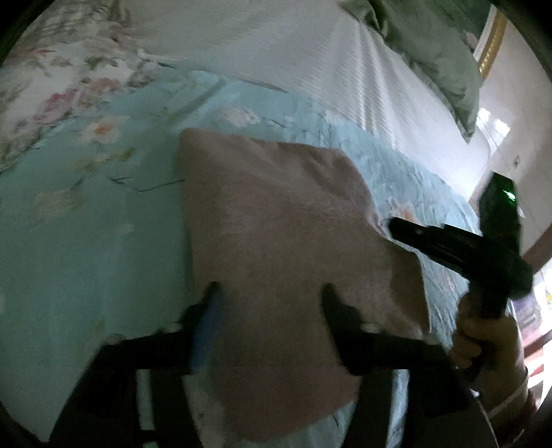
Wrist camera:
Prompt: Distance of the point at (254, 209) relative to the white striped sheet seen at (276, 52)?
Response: 17.3 in

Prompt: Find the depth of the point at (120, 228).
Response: 6.7 in

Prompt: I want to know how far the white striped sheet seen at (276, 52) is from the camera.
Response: 14.3 in

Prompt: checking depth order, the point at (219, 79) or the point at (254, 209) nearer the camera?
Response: the point at (254, 209)

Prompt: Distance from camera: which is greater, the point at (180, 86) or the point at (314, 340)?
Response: the point at (180, 86)

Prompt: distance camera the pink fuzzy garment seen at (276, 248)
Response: 6.6 in

